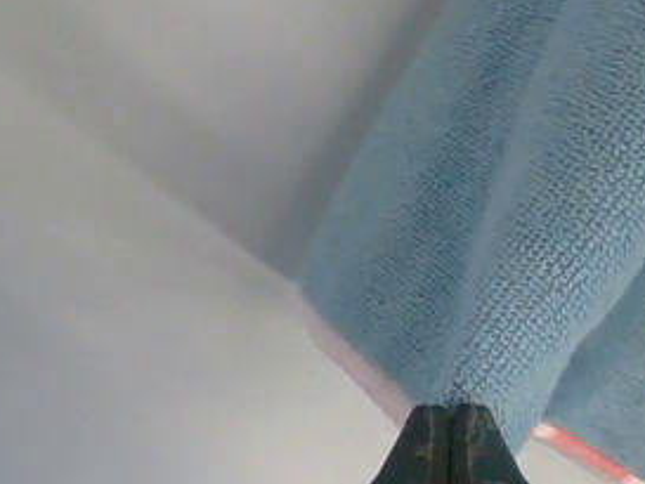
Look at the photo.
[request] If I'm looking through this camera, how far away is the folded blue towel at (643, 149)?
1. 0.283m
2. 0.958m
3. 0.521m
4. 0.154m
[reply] 4
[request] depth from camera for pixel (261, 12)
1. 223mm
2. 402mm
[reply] 1
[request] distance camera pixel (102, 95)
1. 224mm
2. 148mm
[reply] 1
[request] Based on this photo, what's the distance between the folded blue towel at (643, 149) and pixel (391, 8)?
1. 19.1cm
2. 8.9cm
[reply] 2
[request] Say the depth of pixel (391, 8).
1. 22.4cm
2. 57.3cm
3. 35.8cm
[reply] 1
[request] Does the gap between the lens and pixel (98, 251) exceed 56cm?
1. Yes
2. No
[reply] 2
